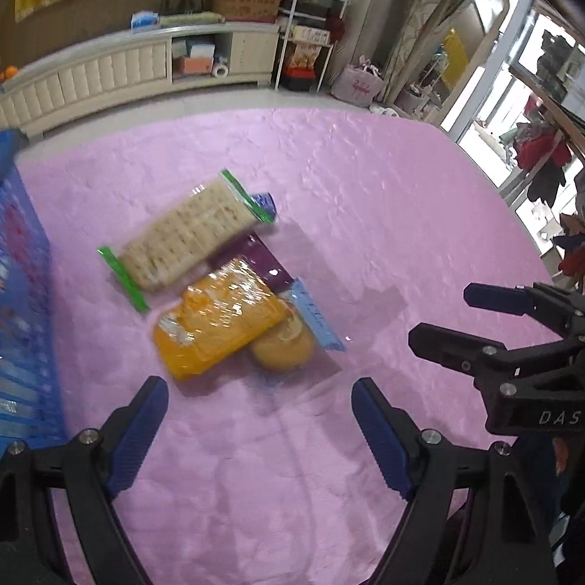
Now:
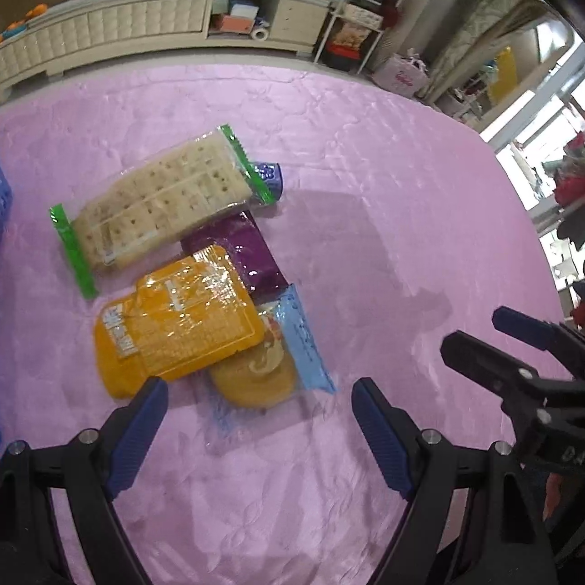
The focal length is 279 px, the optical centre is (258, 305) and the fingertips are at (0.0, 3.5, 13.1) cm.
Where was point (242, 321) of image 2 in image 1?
[267, 306]
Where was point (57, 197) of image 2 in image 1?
[96, 241]
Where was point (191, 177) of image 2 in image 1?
[208, 212]
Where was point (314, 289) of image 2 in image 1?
[314, 280]
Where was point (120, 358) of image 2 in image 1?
[181, 349]
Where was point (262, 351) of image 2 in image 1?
[286, 324]
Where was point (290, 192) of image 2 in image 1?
[282, 214]
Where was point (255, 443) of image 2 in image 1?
[293, 400]
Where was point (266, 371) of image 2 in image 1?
[292, 338]
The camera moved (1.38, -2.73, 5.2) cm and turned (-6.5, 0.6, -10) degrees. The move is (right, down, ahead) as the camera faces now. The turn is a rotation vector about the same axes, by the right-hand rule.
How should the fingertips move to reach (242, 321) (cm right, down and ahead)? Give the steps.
In image 1: (267, 306)
Lens distortion: small
Corrected for the turn = (267, 306) rotated by (6.5, -0.6, 10) degrees = (267, 276)
Shift in y = 276 - 321 = -45 px
Pixels from centre = 276 - 305 = -29 px
Depth = (focal length * move down - pixels from centre * move ahead) / shift = (279 * (-2.73) - (-29) * 5.2) / (-45) = (-761.67 - (-150.8)) / (-45) = -610.87 / (-45) = 13.6 cm
Right of the camera = (x - centre x) * depth / focal length = (242 - 258) * 13.6 / 279 = -0.8 cm
Down from the camera = (y - centre y) * depth / focal length = (321 - 305) * 13.6 / 279 = 0.8 cm
Offset = (right, down, depth) - fingertips = (-0.8, 0.8, 13.6) - (0.0, 3.5, 13.1) = (-0.8, -2.7, 0.5) cm
Is that point where the fingertips would close? no
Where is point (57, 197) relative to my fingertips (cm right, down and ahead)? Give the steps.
In image 1: (96, 241)
Lens distortion: too large to triangulate
Depth ~ 15.8 cm
Right of the camera ~ -15.2 cm
Down from the camera ~ -8.1 cm
Offset = (right, down, depth) - fingertips = (-15.2, -8.1, 15.8) - (0.0, 3.5, 13.1) = (-15.2, -11.6, 2.7) cm
Is that point where the fingertips would close? no
